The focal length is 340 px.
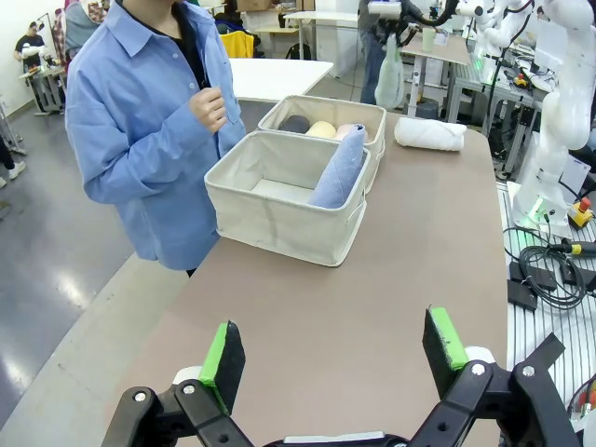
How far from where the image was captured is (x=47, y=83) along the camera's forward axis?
3683 millimetres

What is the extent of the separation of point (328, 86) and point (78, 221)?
10.155 feet

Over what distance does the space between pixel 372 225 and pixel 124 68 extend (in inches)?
23.44

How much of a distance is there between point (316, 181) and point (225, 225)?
0.240 metres

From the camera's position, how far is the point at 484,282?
23.06 inches

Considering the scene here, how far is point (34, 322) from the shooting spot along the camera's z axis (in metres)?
1.499

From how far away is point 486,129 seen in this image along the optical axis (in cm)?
230.1

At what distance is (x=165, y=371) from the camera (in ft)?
1.579

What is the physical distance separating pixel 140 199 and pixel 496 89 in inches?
93.50

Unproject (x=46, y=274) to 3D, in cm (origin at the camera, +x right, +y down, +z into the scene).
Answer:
(-165.0, 30.7, 177.6)

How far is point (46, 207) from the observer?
7.564 feet

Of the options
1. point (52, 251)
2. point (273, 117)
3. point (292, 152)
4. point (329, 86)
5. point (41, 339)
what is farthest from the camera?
point (329, 86)

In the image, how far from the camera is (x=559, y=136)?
716 mm

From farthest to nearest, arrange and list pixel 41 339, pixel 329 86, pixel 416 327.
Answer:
pixel 329 86 → pixel 41 339 → pixel 416 327

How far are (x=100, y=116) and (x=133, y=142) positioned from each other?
93 millimetres

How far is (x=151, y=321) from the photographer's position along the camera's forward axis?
153.2 cm

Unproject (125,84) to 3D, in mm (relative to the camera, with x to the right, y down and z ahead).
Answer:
(-322, -269, 538)

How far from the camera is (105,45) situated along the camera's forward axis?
504 millimetres

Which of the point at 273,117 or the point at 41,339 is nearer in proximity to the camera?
the point at 273,117

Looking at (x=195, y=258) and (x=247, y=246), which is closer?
(x=247, y=246)

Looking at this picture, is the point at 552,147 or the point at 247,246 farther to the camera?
the point at 552,147

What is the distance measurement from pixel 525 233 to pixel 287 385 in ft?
2.822

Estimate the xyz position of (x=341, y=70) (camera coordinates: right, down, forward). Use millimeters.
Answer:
(572, -2013, 3977)
